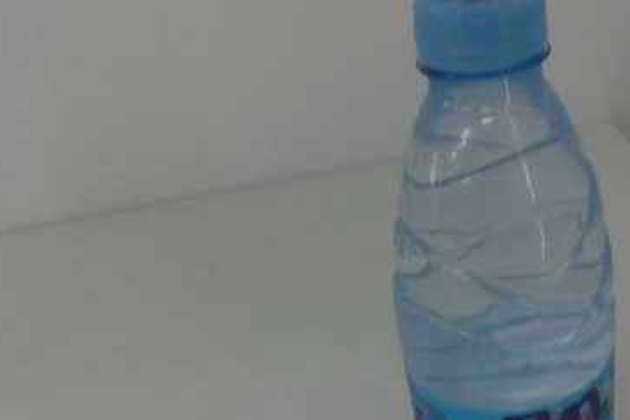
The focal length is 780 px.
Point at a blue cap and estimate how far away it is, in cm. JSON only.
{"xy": [478, 35], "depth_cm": 17.9}
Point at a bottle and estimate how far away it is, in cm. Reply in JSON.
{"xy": [503, 282], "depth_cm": 20.8}
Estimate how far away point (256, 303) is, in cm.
40.8
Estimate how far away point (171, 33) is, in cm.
47.0
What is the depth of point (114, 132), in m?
0.500
